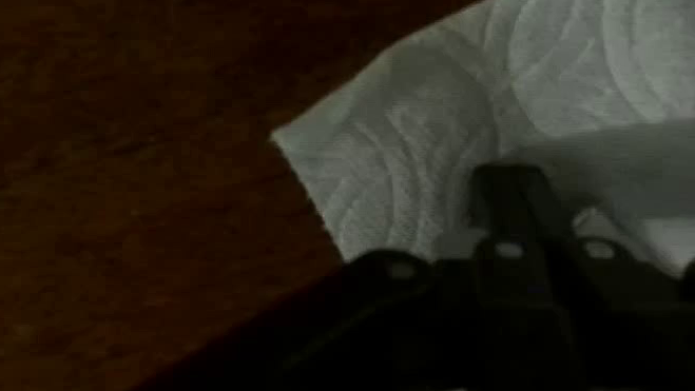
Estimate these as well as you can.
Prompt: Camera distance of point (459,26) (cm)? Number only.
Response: 15.7

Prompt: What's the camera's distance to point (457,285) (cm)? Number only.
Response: 12.7

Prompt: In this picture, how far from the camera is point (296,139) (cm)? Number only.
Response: 15.8

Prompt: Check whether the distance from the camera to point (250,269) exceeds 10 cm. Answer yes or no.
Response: yes

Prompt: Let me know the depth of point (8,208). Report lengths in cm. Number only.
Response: 15.8

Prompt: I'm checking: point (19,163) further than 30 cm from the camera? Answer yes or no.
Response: no

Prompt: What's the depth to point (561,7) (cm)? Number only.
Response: 15.8

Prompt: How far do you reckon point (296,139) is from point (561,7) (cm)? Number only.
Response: 6.1

